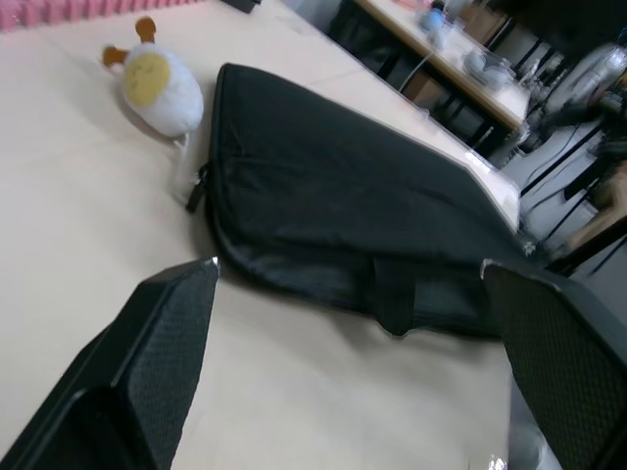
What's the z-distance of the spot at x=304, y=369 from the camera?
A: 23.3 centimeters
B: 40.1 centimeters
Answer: A
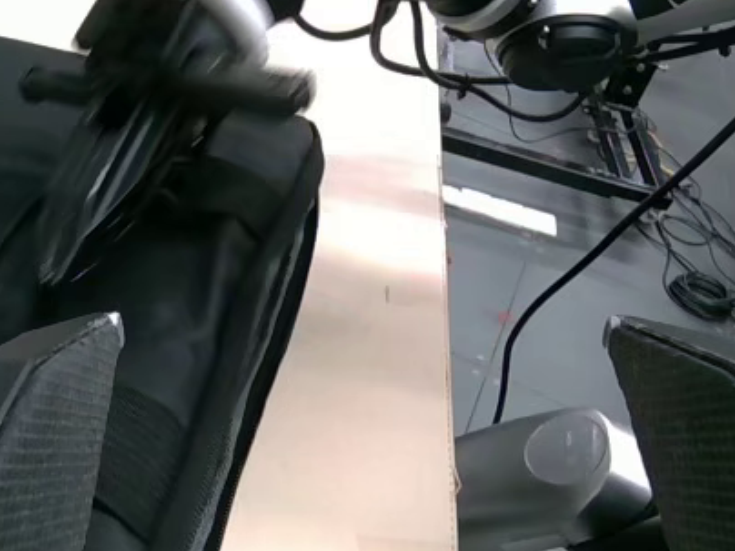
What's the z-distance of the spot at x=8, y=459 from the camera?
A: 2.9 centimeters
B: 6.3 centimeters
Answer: B
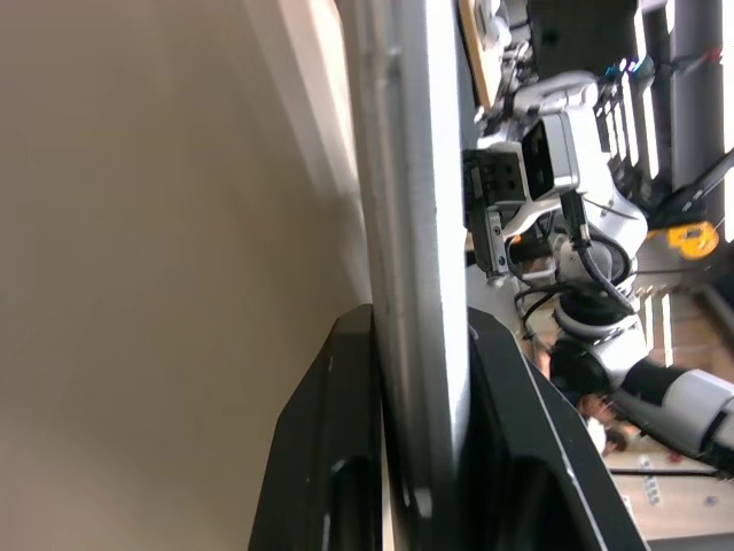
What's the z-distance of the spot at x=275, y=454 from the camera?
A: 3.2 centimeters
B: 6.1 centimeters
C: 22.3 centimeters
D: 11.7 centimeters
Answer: B
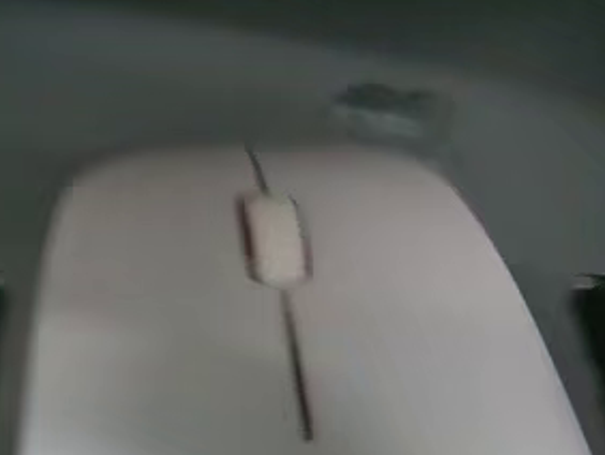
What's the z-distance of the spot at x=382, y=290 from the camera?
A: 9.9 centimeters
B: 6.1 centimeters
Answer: A
